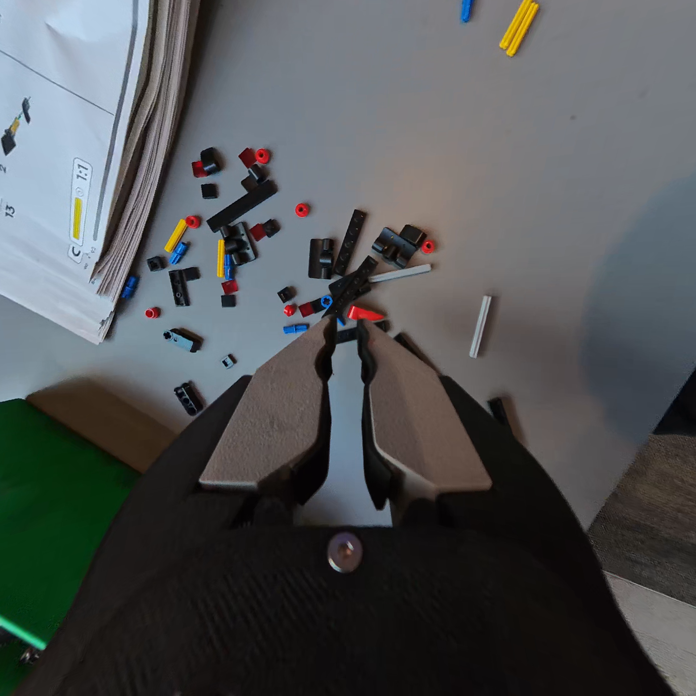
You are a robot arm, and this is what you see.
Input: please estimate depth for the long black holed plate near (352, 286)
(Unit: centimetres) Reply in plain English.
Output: About 18.2 cm.
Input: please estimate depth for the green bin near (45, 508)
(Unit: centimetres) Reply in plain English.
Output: About 16.7 cm.
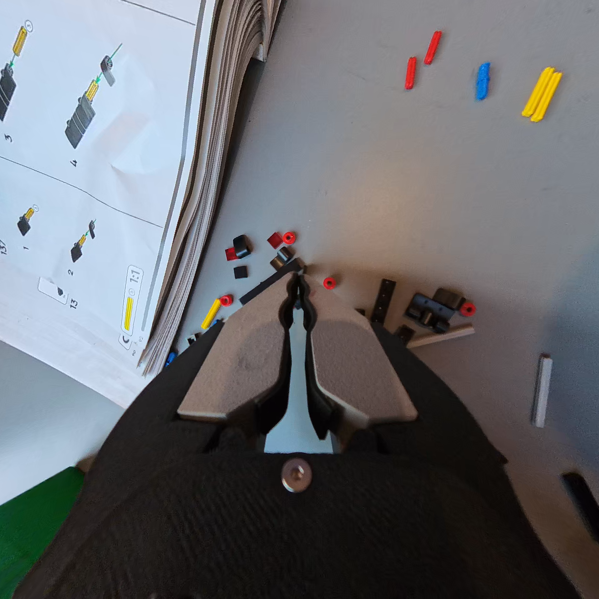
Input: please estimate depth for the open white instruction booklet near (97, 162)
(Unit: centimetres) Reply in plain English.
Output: About 14.3 cm.
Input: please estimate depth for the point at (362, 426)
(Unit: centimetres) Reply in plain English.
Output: About 6.4 cm.
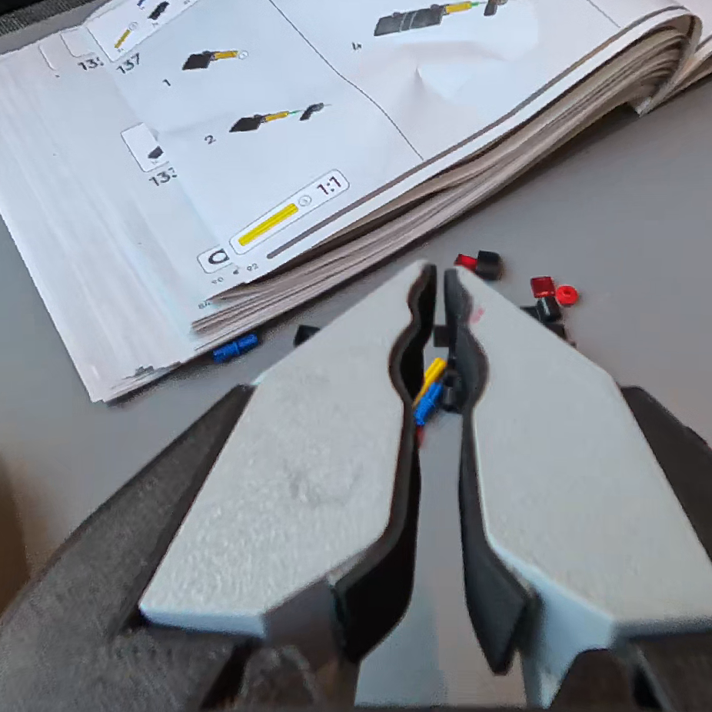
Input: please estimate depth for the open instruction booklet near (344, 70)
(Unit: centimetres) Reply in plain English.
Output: About 25.5 cm.
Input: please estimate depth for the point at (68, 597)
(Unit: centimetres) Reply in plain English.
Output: About 7.3 cm.
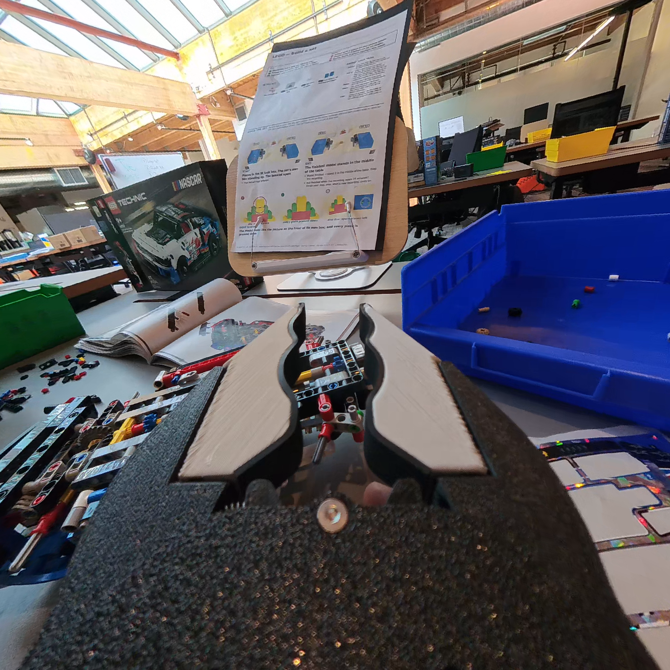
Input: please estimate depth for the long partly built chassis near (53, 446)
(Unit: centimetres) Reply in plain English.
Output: About 18.8 cm.
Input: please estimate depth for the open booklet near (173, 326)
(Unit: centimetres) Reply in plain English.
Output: About 42.6 cm.
